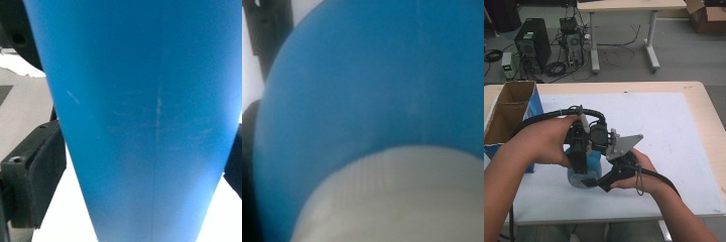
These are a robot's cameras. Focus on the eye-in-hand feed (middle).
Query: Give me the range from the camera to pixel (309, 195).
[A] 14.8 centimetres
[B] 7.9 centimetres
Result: [B]
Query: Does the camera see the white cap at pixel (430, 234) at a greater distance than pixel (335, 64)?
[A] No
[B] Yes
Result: [A]
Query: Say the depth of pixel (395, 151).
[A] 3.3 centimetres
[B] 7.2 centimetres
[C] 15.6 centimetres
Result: [B]
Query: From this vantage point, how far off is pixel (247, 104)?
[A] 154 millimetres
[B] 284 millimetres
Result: [B]
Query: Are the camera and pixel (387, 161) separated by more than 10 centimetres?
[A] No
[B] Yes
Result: [A]
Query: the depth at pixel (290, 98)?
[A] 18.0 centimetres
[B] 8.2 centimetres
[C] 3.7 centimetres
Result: [B]
